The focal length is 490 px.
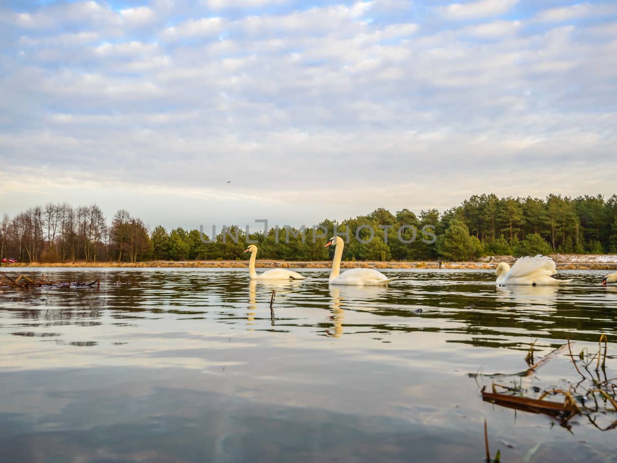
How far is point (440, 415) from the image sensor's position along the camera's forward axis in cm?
270

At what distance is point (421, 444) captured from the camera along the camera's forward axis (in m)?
2.27

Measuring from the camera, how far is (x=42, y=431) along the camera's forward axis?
8.11 ft

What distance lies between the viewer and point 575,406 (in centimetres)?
260

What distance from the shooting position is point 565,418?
259 cm

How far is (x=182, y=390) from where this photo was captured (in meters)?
3.25

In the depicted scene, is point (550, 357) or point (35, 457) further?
point (550, 357)

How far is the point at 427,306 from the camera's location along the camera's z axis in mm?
9401

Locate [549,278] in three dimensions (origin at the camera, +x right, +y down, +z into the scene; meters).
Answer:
(7.98, 1.56, 16.01)

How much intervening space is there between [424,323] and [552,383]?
3370mm

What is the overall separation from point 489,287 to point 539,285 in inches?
98.3

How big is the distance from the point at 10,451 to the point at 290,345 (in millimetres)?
2990

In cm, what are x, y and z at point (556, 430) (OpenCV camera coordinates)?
(125, 100, 243)

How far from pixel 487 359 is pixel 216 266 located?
57027mm

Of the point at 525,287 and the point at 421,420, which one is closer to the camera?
the point at 421,420

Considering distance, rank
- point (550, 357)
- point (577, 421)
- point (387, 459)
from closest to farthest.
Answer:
1. point (387, 459)
2. point (577, 421)
3. point (550, 357)

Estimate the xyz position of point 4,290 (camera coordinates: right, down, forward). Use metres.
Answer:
(-8.94, 1.74, 14.50)

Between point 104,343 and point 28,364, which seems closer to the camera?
point 28,364

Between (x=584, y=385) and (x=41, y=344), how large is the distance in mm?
4932

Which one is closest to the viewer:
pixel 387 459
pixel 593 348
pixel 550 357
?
pixel 387 459

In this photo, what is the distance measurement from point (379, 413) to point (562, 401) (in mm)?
1170

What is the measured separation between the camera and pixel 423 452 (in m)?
2.18

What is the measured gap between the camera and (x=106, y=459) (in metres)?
2.13
